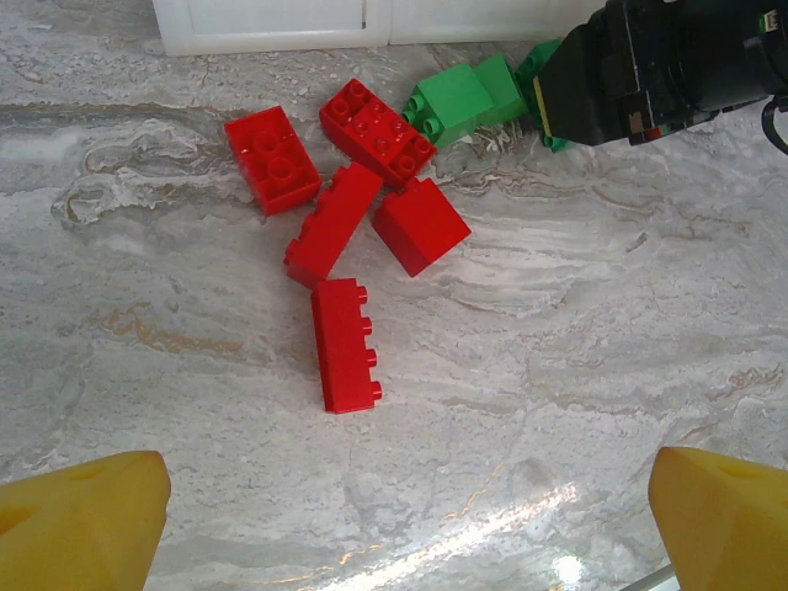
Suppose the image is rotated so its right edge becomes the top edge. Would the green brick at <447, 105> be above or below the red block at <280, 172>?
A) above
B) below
A

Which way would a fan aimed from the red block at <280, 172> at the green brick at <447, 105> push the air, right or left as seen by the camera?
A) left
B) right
B

